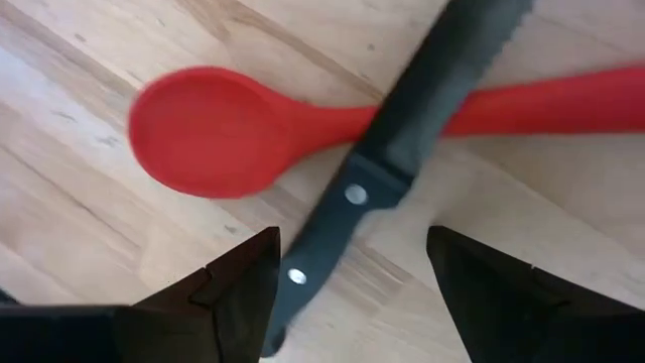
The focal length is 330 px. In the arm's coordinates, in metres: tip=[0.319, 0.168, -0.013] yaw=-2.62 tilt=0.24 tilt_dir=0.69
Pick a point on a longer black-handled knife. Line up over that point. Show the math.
Longer black-handled knife: pixel (471, 30)
Going straight down, the gripper lands at: (355, 237)
Error right in the image ≈ 0.025 m
Error up in the image ≈ 0.063 m
Image right, in the arm's axes = (cos(yaw), sin(yaw)) = (cos(-2.62), sin(-2.62)) = (-0.867, -0.498)
Image up, in the arm's axes = (-sin(yaw), cos(yaw)) = (0.498, -0.867)
Move = error right * image right + error up * image up = 0.025 * (-0.867, -0.498) + 0.063 * (0.498, -0.867) = (0.010, -0.067) m
New position = tip + move = (0.319, 0.168) + (0.010, -0.067) = (0.329, 0.101) m
Length of the move = sqrt(0.010^2 + (-0.067)^2) = 0.068 m
Lined up already (within 0.02 m)? 0.068 >= 0.02, so no
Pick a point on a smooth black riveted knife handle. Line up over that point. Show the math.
Smooth black riveted knife handle: pixel (364, 191)
Going straight down, the gripper lands at: (355, 237)
Error right in the image ≈ 0.005 m
Error up in the image ≈ 0.024 m
Image right, in the arm's axes = (cos(yaw), sin(yaw)) = (cos(-2.62), sin(-2.62)) = (-0.867, -0.498)
Image up, in the arm's axes = (-sin(yaw), cos(yaw)) = (0.498, -0.867)
Move = error right * image right + error up * image up = 0.005 * (-0.867, -0.498) + 0.024 * (0.498, -0.867) = (0.008, -0.023) m
New position = tip + move = (0.319, 0.168) + (0.008, -0.023) = (0.327, 0.145) m
Length of the move = sqrt(0.008^2 + (-0.023)^2) = 0.024 m
Lined up already (within 0.02 m)? 0.024 >= 0.02, so no
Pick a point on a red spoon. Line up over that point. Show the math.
Red spoon: pixel (223, 132)
Going straight down, the gripper lands at: (355, 237)
Error right in the image ≈ -0.036 m
Error up in the image ≈ 0.037 m
Image right, in the arm's axes = (cos(yaw), sin(yaw)) = (cos(-2.62), sin(-2.62)) = (-0.867, -0.498)
Image up, in the arm's axes = (-sin(yaw), cos(yaw)) = (0.498, -0.867)
Move = error right * image right + error up * image up = -0.036 * (-0.867, -0.498) + 0.037 * (0.498, -0.867) = (0.050, -0.014) m
New position = tip + move = (0.319, 0.168) + (0.050, -0.014) = (0.369, 0.154) m
Length of the move = sqrt(0.050^2 + (-0.014)^2) = 0.052 m
Lined up already (within 0.02 m)? 0.052 >= 0.02, so no
